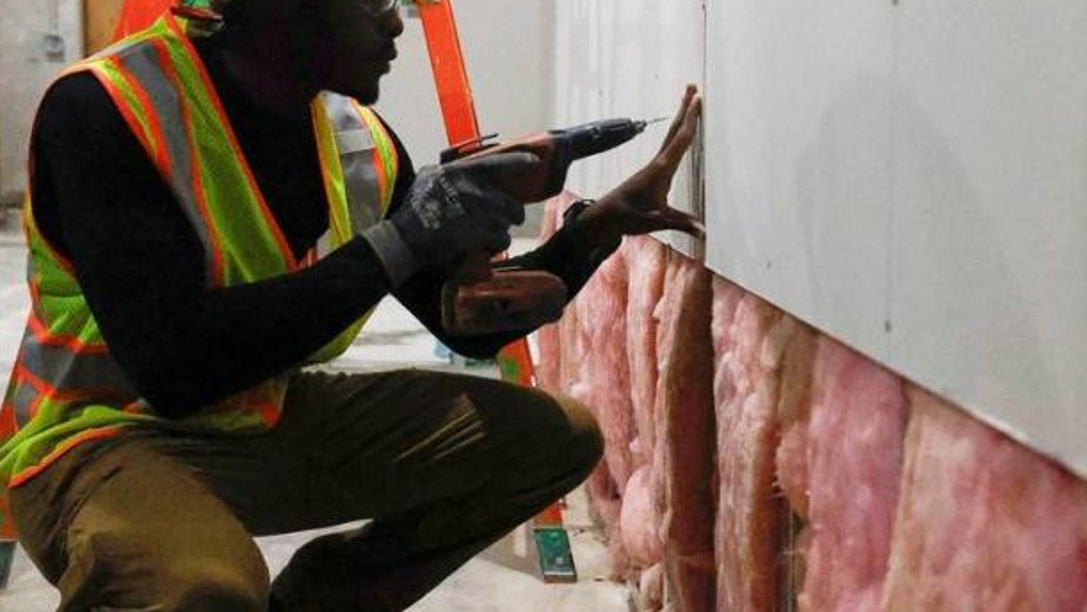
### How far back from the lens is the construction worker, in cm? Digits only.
228

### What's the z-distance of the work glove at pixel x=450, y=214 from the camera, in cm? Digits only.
227

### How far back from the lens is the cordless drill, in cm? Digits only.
232

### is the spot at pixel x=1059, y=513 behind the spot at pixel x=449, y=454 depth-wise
no

